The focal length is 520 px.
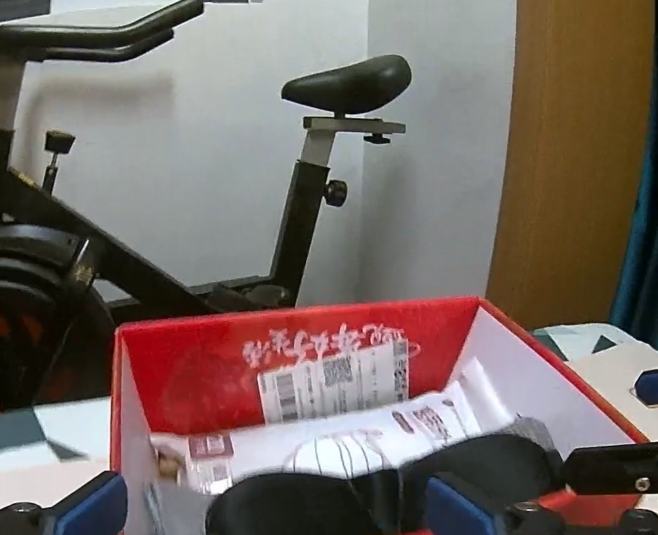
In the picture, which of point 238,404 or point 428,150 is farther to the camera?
point 428,150

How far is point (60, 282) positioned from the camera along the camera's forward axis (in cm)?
83.6

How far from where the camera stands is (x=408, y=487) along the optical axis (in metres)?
0.303

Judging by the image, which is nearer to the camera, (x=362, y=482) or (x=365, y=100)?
(x=362, y=482)

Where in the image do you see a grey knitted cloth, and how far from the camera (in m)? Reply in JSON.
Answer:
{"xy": [181, 527], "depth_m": 0.256}

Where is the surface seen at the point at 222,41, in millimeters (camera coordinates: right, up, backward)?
(-229, 531, -1099)

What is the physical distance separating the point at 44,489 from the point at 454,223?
855mm

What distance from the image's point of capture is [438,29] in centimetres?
96.2

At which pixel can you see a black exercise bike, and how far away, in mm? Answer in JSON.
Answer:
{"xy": [126, 263], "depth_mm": 905}

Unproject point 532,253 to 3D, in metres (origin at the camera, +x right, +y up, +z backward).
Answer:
(0.347, 0.034, -0.839)

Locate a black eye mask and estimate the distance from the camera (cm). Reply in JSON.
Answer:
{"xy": [319, 506], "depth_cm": 26.7}

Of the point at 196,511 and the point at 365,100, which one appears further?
the point at 365,100

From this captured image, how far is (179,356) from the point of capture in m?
0.370

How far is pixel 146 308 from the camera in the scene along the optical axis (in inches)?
37.24

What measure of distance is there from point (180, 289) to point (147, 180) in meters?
0.335

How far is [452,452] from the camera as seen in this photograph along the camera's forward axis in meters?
0.314

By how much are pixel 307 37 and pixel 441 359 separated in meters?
0.971

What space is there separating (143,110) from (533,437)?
41.54 inches

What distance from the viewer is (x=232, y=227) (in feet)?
4.090

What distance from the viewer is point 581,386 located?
0.328 metres

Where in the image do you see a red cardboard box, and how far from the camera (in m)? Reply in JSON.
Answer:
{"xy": [513, 333], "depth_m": 0.404}
